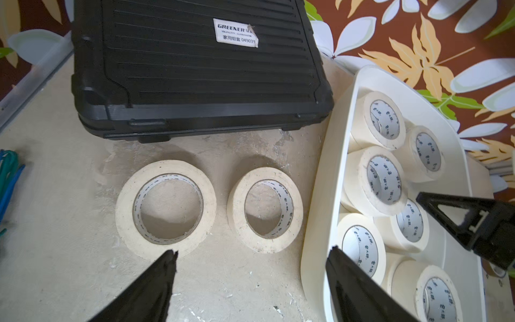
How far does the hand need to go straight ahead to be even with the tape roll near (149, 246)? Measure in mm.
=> Roughly 79 millimeters.
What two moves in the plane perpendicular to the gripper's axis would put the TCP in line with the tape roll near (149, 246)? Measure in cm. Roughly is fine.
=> You'd move 12 centimeters to the left and 9 centimeters down.
